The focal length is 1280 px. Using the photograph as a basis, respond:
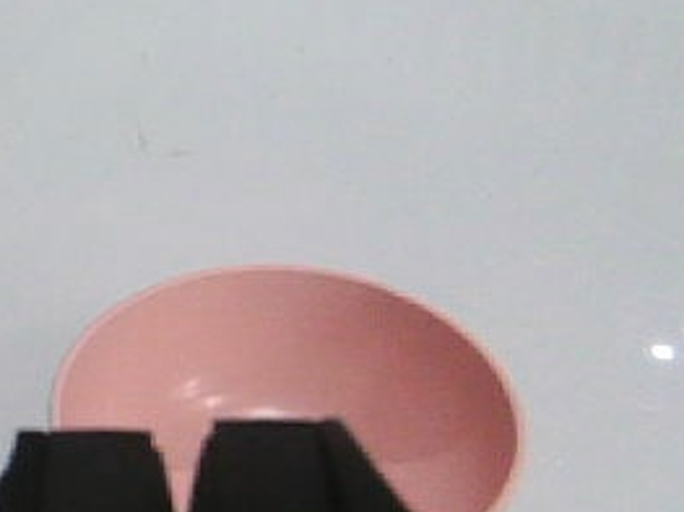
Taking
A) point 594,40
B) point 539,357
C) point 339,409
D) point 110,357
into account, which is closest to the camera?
point 110,357

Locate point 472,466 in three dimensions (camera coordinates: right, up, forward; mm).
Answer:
(38, -63, 405)

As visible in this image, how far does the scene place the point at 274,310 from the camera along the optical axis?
0.42 m

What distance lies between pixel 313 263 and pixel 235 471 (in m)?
0.43

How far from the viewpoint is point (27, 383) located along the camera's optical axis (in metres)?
0.45

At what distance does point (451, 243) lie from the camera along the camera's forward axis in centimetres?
55.3

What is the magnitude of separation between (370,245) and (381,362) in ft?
0.42

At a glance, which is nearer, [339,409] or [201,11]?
[339,409]

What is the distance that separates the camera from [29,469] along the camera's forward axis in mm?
100

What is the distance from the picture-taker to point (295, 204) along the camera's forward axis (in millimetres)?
568

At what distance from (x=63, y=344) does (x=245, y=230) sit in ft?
0.35

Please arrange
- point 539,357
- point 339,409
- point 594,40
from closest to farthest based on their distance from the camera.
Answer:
1. point 339,409
2. point 539,357
3. point 594,40

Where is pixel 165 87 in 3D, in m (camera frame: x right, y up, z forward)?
(-0.090, 0.087, 0.650)

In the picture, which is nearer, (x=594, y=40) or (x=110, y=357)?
(x=110, y=357)

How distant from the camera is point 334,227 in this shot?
55.5 centimetres

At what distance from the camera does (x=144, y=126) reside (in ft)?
2.02

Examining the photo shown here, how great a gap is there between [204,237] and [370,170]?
3.78 inches

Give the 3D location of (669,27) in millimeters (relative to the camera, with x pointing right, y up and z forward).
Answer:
(181, 129, 751)

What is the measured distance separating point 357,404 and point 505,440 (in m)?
0.06

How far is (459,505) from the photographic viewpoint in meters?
0.40

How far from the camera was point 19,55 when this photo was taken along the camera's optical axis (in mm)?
670
